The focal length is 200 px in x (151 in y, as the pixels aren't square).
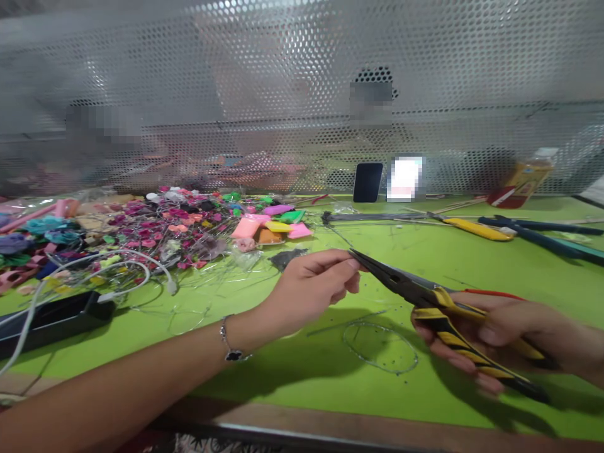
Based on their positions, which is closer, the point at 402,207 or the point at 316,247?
the point at 316,247

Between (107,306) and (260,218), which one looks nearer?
(107,306)

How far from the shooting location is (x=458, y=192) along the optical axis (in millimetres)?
629

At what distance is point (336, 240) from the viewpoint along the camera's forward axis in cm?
44.3

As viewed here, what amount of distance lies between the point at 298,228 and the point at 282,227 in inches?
1.64

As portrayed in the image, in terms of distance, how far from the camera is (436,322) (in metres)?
0.174

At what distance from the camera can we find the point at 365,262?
205 mm

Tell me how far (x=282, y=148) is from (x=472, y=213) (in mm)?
884

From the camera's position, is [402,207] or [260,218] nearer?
[260,218]

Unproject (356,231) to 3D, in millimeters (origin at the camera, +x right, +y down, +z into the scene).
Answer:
(128, 17, 469)

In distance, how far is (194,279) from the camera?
0.366 metres

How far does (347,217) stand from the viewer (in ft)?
1.721

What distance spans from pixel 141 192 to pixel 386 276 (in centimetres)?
86.1

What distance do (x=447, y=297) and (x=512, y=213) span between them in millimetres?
547

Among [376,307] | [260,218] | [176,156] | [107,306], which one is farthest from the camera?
[176,156]

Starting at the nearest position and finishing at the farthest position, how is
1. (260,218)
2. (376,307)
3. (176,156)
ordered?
(376,307), (260,218), (176,156)

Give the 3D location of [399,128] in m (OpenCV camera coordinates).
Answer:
(0.474, -0.631, 0.963)

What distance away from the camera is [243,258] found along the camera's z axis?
0.383m

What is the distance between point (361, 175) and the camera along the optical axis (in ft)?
1.835

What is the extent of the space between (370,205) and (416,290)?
43.3 cm

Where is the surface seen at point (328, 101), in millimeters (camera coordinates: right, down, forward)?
(121, -767, 917)

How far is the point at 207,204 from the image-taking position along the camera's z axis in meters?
0.466

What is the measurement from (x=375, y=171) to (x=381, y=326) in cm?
48.6
